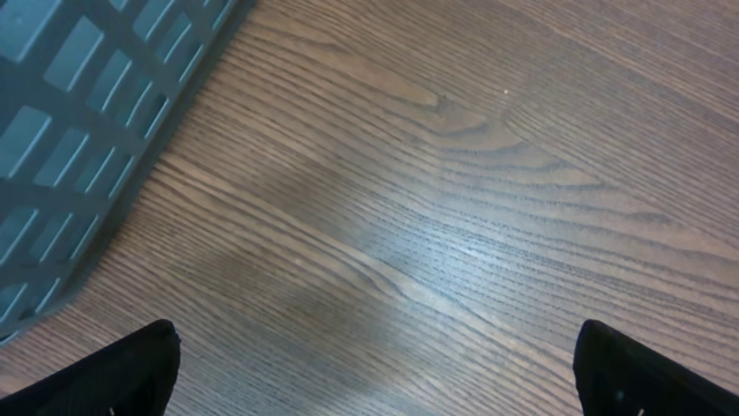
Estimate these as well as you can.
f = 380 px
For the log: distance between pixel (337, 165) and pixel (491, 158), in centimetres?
10.7 cm.
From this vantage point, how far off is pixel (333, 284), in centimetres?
24.5 cm.
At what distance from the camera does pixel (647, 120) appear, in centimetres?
27.5 cm.
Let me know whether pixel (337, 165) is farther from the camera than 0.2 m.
Yep.
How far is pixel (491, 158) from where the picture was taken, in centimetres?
26.3 cm.
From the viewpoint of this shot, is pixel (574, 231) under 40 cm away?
Yep.
